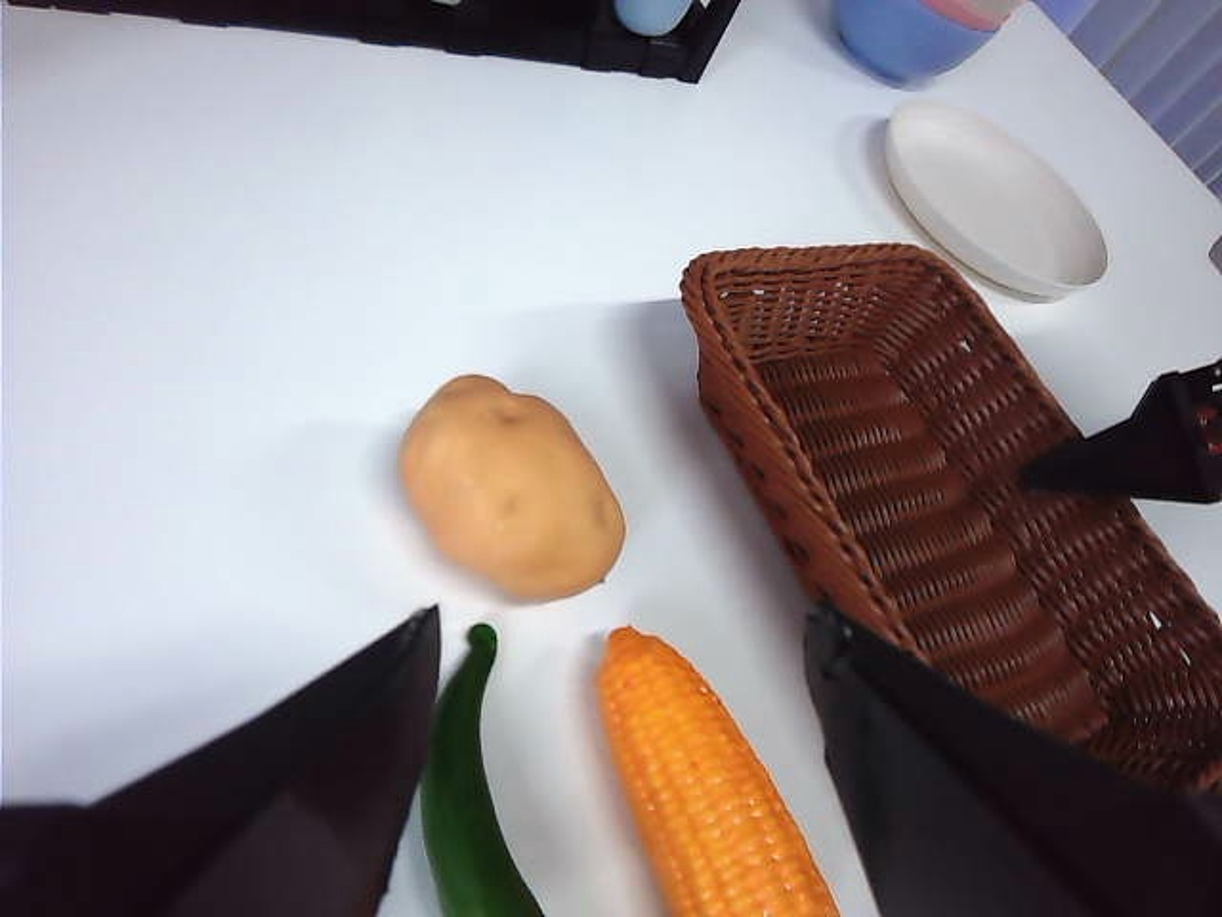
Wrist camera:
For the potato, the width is 6 cm.
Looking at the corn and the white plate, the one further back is the white plate.
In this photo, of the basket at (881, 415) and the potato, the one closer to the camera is the potato.
